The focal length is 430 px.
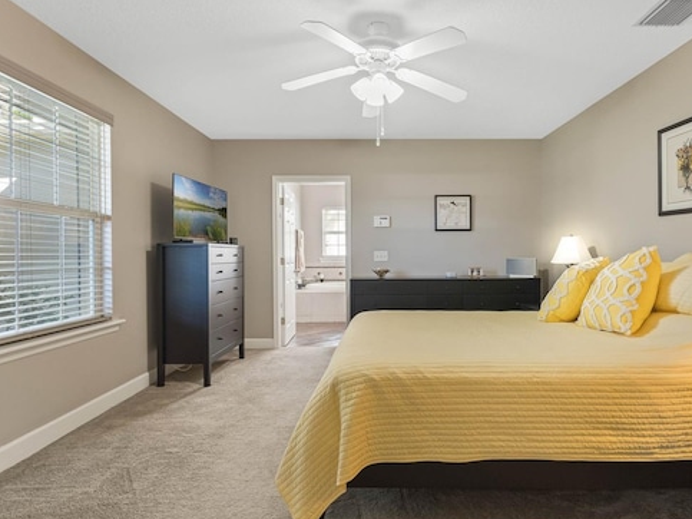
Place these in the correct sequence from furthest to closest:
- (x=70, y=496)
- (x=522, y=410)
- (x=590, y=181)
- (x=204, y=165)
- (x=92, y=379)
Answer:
(x=204, y=165) → (x=590, y=181) → (x=92, y=379) → (x=70, y=496) → (x=522, y=410)

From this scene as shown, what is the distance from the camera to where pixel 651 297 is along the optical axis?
81.2 inches

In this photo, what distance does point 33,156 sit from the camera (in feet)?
8.64

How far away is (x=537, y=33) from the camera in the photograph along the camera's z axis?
2.41m

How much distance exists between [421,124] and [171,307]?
290cm

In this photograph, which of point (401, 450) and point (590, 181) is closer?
point (401, 450)

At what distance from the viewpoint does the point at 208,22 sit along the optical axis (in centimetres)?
247

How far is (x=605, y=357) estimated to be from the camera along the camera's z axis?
1658 mm

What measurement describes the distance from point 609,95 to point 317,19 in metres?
2.48

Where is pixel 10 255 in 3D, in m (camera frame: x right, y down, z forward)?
(-1.76, -0.02, 2.47)

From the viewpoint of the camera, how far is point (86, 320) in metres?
3.06

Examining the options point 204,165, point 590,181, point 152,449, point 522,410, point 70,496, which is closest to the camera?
point 522,410

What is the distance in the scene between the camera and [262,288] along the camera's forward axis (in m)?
5.15

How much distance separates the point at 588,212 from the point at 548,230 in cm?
93

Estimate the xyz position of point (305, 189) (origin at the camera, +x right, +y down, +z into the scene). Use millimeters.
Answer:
(-726, -1318, 8277)

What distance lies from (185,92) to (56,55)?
0.98 meters

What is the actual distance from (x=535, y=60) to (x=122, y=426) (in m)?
3.60

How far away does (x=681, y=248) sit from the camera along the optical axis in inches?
99.8

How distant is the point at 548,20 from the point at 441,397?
2093 mm

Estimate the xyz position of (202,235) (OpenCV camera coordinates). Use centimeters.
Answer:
(-133, -22, 421)

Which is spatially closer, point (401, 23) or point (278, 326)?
point (401, 23)

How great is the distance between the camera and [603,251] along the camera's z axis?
3443mm

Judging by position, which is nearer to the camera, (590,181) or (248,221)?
(590,181)
